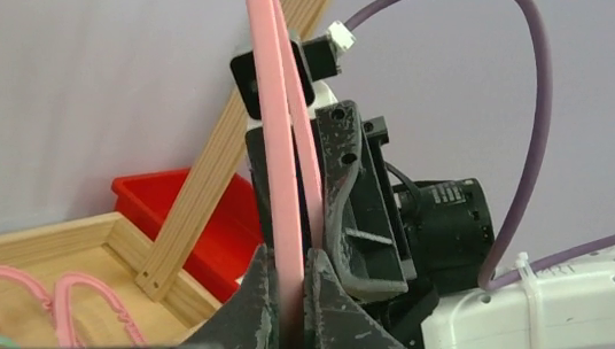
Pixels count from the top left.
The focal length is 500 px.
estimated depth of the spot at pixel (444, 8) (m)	0.789
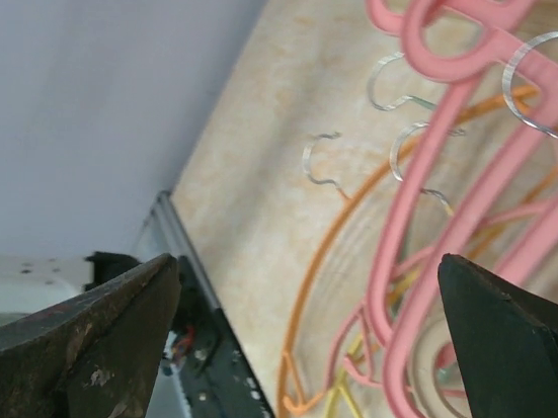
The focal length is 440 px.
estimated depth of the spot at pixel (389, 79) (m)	0.441
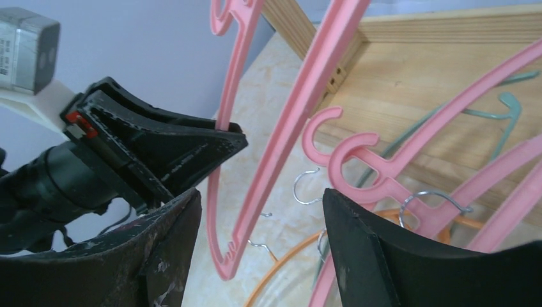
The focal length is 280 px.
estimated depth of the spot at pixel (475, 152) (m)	0.319
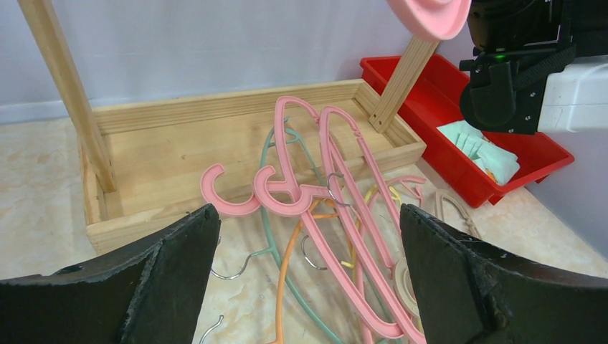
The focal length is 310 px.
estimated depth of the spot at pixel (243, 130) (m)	0.592
